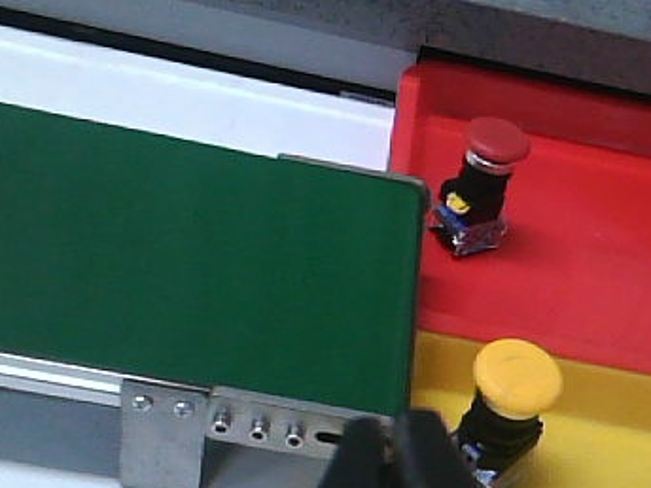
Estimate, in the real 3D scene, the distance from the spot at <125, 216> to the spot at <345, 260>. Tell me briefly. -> Best guess: 3.9 inches.
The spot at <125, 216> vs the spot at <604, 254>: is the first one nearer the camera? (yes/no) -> yes
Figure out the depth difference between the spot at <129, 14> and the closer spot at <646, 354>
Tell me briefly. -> Roughly 7.2 inches farther from the camera.
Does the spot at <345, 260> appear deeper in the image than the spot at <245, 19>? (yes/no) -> no
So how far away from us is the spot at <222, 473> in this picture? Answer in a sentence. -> The spot at <222, 473> sits about 16.3 inches away.
